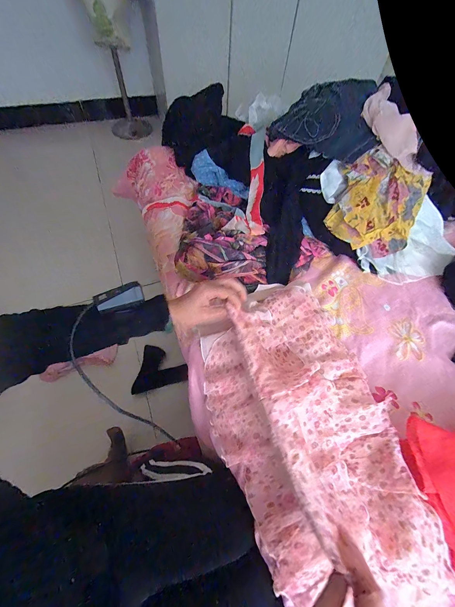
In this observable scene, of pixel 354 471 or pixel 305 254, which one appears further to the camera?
pixel 305 254

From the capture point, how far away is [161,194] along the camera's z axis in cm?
78.3

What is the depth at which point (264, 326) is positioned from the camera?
1.625 feet

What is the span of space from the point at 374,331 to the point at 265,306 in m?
0.25

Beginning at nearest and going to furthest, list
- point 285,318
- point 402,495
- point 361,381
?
1. point 402,495
2. point 361,381
3. point 285,318

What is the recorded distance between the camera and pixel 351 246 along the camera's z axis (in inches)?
25.00

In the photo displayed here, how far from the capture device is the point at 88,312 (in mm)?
366

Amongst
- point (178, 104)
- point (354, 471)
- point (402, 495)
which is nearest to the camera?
point (402, 495)

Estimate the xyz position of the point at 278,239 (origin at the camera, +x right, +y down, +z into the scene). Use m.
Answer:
(0.130, -0.162, 0.637)

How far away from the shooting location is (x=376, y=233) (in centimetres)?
63.2

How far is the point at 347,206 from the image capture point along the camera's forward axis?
0.60 meters

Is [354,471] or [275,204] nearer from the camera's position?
[354,471]

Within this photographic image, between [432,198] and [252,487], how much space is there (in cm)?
87.9

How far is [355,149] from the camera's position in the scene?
2.135 ft

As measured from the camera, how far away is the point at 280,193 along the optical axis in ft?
2.19

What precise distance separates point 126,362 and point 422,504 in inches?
34.05

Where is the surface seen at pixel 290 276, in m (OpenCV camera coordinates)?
(0.150, -0.064, 0.593)

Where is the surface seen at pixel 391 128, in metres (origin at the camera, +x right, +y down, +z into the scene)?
(0.394, -0.421, 0.604)

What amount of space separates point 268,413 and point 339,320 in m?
0.30

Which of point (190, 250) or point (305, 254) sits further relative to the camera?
point (305, 254)

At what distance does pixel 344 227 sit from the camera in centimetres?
61.8

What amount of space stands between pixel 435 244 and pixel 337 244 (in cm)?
27.7

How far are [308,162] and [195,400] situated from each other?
658 millimetres
